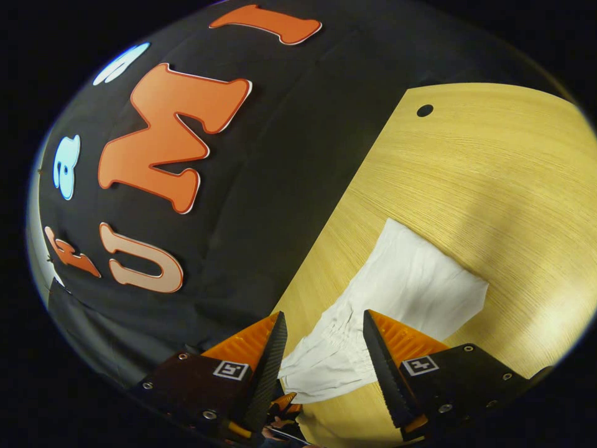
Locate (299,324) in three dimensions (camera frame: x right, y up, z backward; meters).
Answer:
(-0.004, -0.331, -0.513)

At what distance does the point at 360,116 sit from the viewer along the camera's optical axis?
43.2 centimetres

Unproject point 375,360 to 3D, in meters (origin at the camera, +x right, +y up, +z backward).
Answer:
(0.042, -0.091, -0.084)

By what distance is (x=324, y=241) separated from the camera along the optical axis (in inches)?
21.70

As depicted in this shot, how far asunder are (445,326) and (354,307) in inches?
7.35

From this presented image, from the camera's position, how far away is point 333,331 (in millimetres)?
343

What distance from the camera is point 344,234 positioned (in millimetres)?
484

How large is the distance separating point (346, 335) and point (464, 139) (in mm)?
474

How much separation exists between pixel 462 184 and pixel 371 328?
0.290m

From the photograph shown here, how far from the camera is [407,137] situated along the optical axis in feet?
1.259

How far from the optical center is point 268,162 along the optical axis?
16.92 inches

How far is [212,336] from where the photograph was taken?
2.102ft

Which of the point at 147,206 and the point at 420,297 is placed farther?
the point at 147,206

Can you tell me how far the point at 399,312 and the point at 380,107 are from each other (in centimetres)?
55.9

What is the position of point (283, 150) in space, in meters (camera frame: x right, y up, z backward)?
(-0.037, 0.190, -0.425)

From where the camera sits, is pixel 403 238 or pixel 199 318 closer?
pixel 403 238

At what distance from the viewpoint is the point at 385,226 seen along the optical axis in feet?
1.099

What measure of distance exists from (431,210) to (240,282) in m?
0.568

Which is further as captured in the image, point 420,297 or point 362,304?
point 362,304

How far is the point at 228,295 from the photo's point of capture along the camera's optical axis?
60.9cm

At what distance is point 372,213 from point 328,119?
277mm

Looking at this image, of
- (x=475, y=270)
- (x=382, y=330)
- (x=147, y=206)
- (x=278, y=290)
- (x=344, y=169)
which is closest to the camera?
(x=382, y=330)

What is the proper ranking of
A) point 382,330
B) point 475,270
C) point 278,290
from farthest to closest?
point 278,290 → point 475,270 → point 382,330
